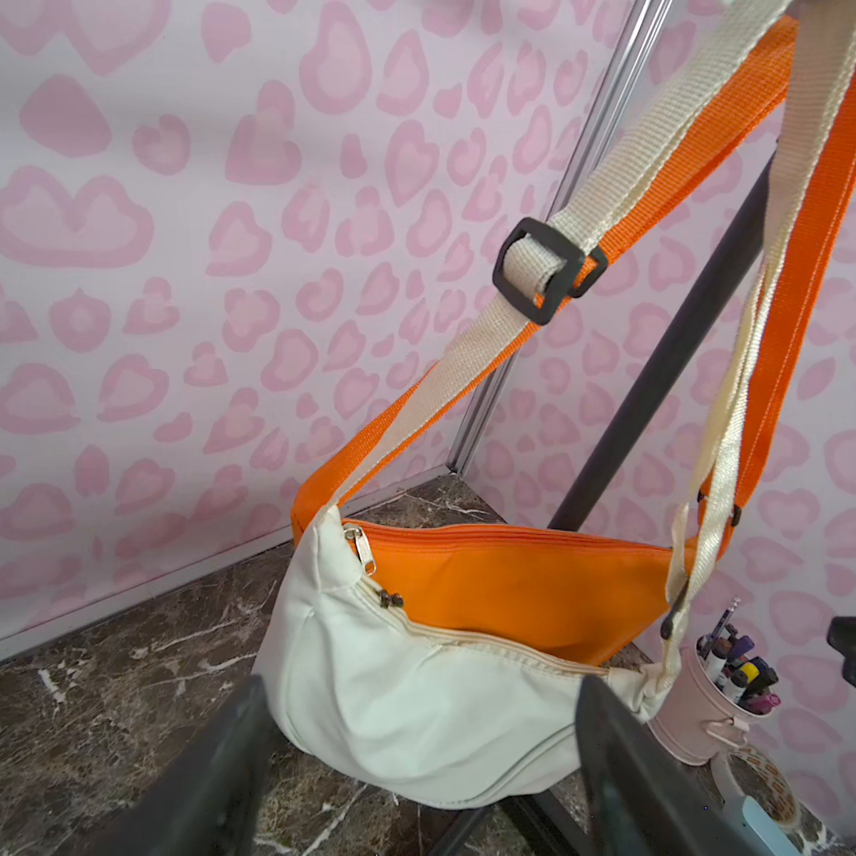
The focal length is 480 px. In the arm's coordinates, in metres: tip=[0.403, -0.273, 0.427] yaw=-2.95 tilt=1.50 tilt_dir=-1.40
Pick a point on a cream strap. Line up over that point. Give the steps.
Cream strap: pixel (610, 191)
Where the gripper would land: below the image
Gap right in the image ≈ 0.042 m
Gap up in the image ≈ 0.131 m
Image right, in the arm's axes = (cos(yaw), sin(yaw)) = (cos(-2.95), sin(-2.95)) = (-0.982, -0.190)
Image up, in the arm's axes = (-sin(yaw), cos(yaw)) = (0.190, -0.982)
Move = gap right · image right + gap up · image up = 0.042 · (-0.982, -0.190) + 0.131 · (0.190, -0.982) = (-0.016, -0.137) m
New position = tip + move = (0.403, -0.273) + (-0.016, -0.137) = (0.387, -0.410) m
Distance to move = √((-0.016)² + (-0.137)²) = 0.138 m
Lined up before the move (within 0.02 m)? 0.138 ≥ 0.02, so no
